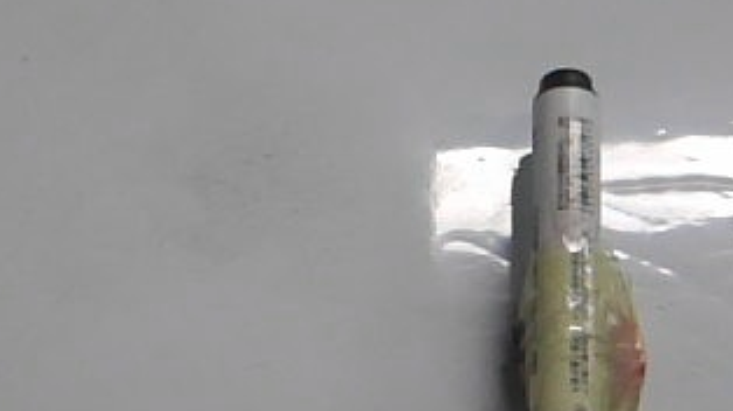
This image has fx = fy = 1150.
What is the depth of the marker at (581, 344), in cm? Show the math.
True size ≈ 3.1 cm
Edges: (513, 353), (643, 336)
Size in pixels = √((643 - 513)² + (353 - 336)²) = 131 px
Depth = focal length · true size / size in pixels = 1150 · 3.1 / 131 = 27.2 cm
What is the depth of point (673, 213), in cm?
29.5
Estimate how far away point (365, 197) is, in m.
0.298
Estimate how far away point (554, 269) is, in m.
0.259
